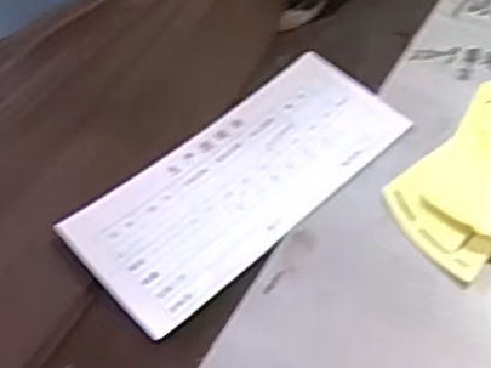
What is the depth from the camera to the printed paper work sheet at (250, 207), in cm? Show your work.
Opposite edges: (100, 287), (352, 78)
Physical span parallel to the image plane ≈ 19.9 cm
Span in pixels = √((352 − 100)² + (287 − 78)²) = 327 px
Focal length ≈ 720 px
Depth = focal length × physical span / span in pixels = 720 × 19.9 / 327 = 43.8 cm
